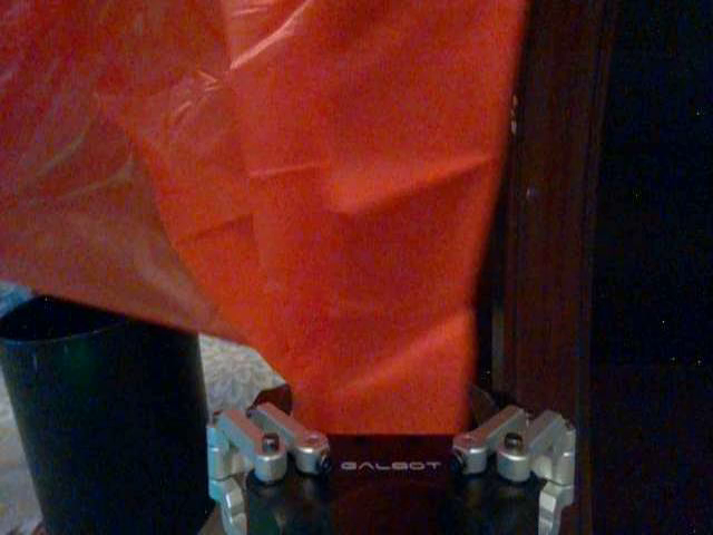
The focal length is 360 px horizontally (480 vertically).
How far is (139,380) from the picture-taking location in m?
0.417

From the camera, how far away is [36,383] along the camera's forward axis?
1.265 ft

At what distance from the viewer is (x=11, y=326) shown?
0.448 m

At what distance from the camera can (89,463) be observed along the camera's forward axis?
0.409 m

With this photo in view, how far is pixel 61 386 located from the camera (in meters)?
0.389

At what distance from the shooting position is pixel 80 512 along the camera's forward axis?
425mm

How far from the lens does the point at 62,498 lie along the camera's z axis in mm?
417

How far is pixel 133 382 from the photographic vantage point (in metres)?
0.412

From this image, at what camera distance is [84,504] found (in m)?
0.421
